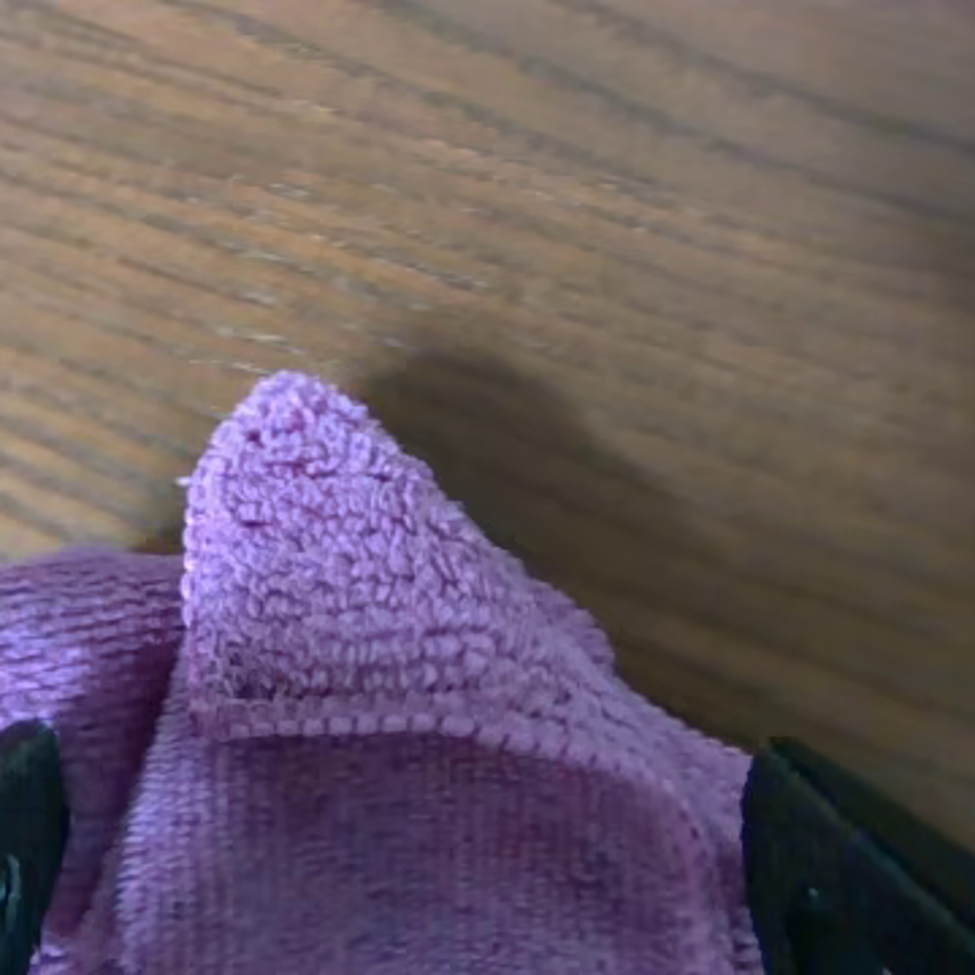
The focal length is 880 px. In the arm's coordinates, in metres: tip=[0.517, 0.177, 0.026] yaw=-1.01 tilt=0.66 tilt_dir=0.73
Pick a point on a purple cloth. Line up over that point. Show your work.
Purple cloth: pixel (385, 789)
Going straight down, the gripper lands at: (396, 805)
Offset right in the picture ≈ -0.001 m
Offset up in the picture ≈ 0.003 m
Picture right, in the arm's axes = (cos(yaw), sin(yaw)) = (cos(-1.01), sin(-1.01)) = (0.532, -0.847)
Picture up, in the arm's axes = (-sin(yaw), cos(yaw)) = (0.847, 0.532)
Move = offset right × picture right + offset up × picture up = -0.001 × (0.532, -0.847) + 0.003 × (0.847, 0.532) = (0.002, 0.002) m
Target = tip + move = (0.517, 0.177) + (0.002, 0.002) = (0.519, 0.179) m
Length of the move = √(0.002² + 0.002²) = 0.003 m
Lined up before the move (within 0.02 m)? 0.003 < 0.02, so yes
